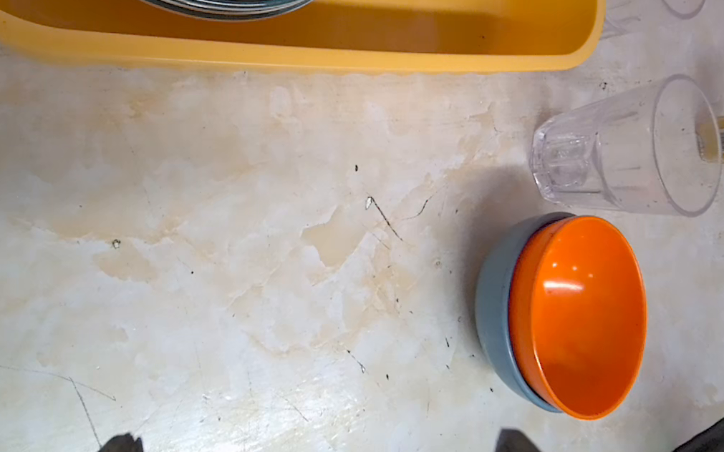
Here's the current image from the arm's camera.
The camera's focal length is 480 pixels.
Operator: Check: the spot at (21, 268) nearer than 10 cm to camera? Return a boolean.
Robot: false
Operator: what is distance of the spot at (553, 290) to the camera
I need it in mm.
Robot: Seen from the camera, the spot at (553, 290) lies at a depth of 358 mm.
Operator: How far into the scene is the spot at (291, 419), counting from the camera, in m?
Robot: Looking through the camera, the spot at (291, 419) is about 0.265 m away.
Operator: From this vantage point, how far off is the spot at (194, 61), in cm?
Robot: The spot at (194, 61) lies at roughly 16.4 cm from the camera.
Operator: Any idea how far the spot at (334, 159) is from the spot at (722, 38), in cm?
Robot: The estimated distance from the spot at (722, 38) to the spot at (334, 159) is 51.6 cm.
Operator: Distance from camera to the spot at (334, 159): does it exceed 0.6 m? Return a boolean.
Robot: false
